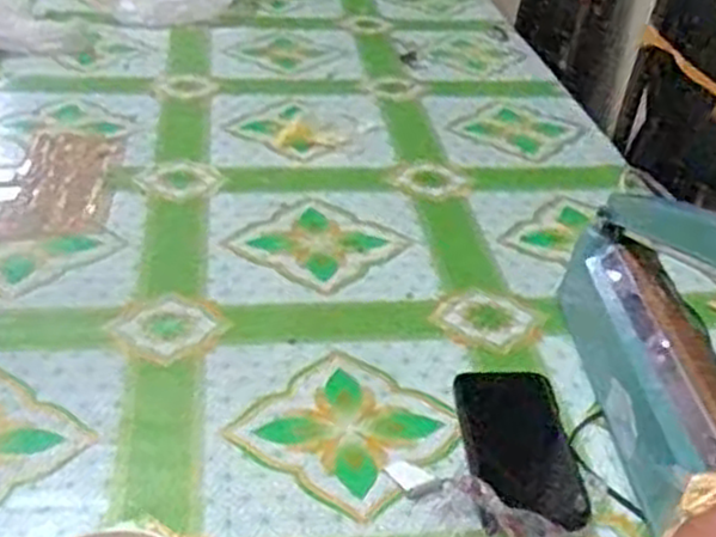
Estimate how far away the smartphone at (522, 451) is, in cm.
71.6
